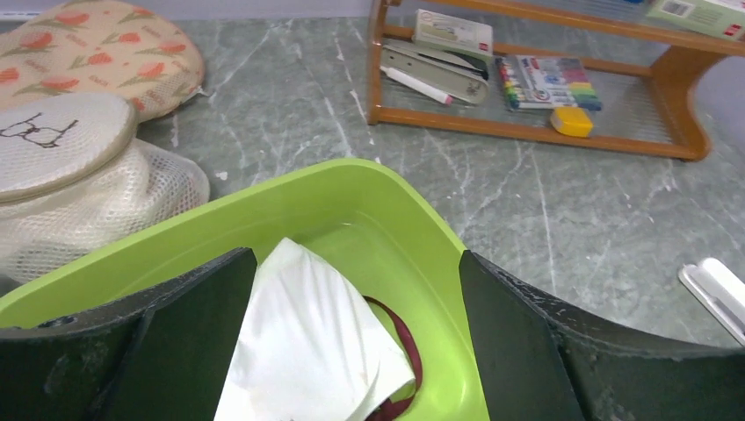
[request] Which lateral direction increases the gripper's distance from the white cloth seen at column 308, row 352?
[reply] right
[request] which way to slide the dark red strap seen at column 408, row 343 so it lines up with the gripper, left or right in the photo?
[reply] left
